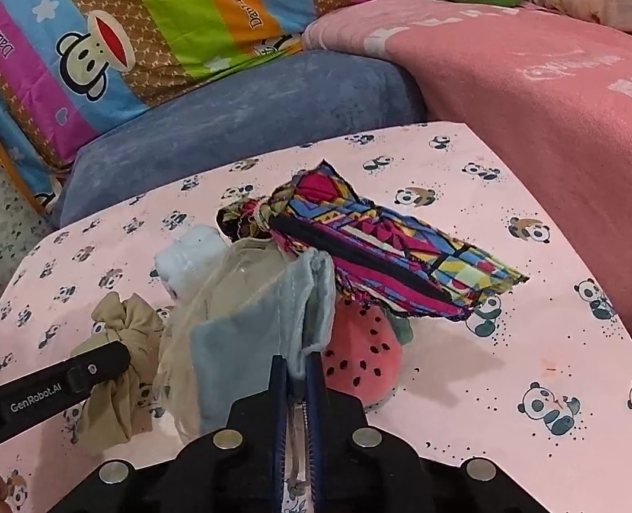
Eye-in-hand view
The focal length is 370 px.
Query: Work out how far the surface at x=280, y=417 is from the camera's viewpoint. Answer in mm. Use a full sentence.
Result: From the lens, the surface at x=280, y=417 is about 85 mm away.
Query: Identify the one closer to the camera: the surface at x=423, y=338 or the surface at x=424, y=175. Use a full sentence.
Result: Depth-wise, of the surface at x=423, y=338 and the surface at x=424, y=175, the nearer is the surface at x=423, y=338.
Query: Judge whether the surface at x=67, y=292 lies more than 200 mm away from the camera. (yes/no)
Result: yes
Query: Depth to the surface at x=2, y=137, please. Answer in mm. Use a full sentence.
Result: From the viewpoint of this photo, the surface at x=2, y=137 is 618 mm away.
